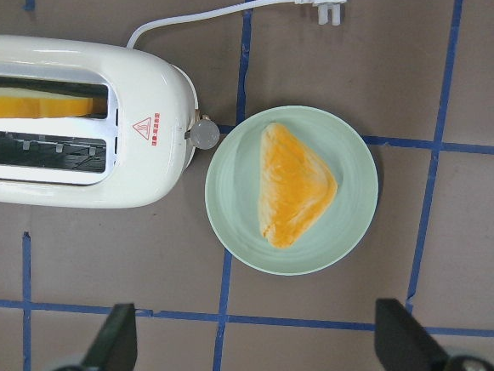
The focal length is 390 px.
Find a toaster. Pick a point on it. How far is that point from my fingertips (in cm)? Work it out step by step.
Where the fingertips would meet: at (253, 312), depth ≈ 16.0 cm
Toaster: at (118, 154), depth ≈ 30.8 cm
Forward = object depth - fingertip depth = 30.8 - 16.0 = 14.8 cm
Right of the fingertips ≈ -9.6 cm
Down from the fingertips ≈ -6.8 cm
Total distance = sqrt(forward^2 + right^2 + down^2) = sqrt(14.8^2 + (-9.6)^2 + (-6.8)^2) = 18.9 cm
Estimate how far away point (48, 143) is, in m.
0.38
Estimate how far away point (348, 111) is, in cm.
46.4
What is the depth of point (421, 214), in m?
0.49
